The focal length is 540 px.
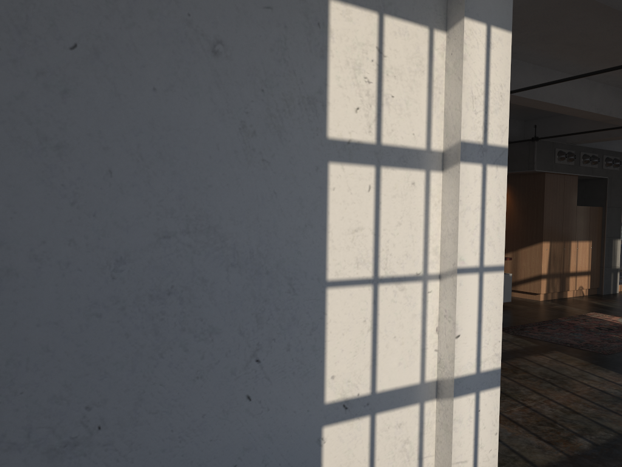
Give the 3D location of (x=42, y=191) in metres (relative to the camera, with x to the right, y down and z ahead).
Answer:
(-1.07, -0.19, 1.97)

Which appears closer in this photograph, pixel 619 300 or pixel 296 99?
pixel 296 99

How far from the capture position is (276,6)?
8.04 feet

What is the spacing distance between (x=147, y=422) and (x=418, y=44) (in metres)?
2.32

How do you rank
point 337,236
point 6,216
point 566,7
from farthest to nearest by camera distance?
point 566,7
point 337,236
point 6,216

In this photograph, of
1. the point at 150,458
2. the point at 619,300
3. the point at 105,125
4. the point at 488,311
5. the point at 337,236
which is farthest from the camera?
the point at 619,300

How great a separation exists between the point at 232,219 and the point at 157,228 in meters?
0.33

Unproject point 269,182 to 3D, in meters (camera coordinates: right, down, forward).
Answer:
(-0.30, -0.29, 2.48)

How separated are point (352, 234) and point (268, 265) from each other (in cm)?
50

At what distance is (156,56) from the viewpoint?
217 cm

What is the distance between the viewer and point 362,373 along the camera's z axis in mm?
2845

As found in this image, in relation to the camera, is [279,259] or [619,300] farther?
[619,300]

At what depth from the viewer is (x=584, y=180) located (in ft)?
42.2

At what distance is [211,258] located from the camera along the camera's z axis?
7.68ft

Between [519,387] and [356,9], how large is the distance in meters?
4.22

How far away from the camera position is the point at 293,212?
8.39ft

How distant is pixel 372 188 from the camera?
2.82 metres

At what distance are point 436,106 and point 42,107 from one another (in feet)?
6.52

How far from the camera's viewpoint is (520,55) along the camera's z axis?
7.40m

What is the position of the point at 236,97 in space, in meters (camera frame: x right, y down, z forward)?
(-0.43, -0.65, 2.37)

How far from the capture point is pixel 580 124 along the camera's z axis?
11172mm

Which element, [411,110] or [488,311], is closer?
[411,110]

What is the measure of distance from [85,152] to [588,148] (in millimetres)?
11991
